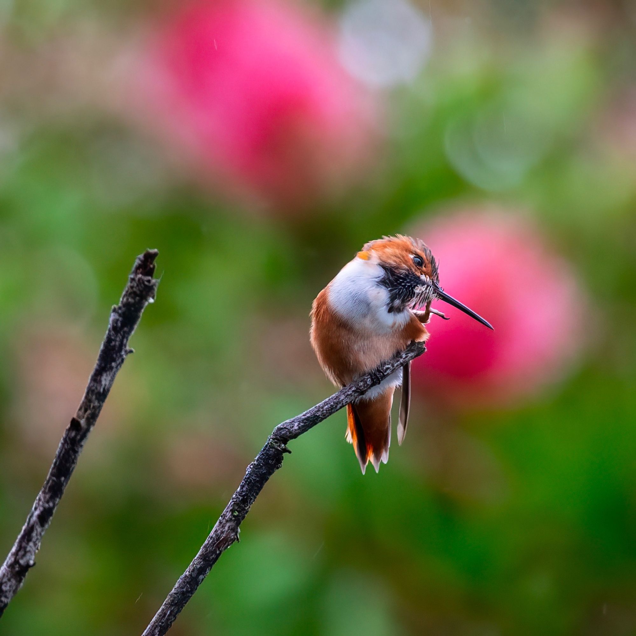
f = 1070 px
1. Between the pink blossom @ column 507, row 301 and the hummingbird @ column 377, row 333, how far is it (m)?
A string stretched from the hummingbird @ column 377, row 333 to the pink blossom @ column 507, row 301 would measure 0.173 metres.
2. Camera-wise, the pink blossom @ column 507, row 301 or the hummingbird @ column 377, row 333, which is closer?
From the camera's viewpoint, the closer of the pink blossom @ column 507, row 301 and the hummingbird @ column 377, row 333 is the hummingbird.
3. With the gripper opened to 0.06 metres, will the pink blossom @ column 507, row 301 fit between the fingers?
Nope
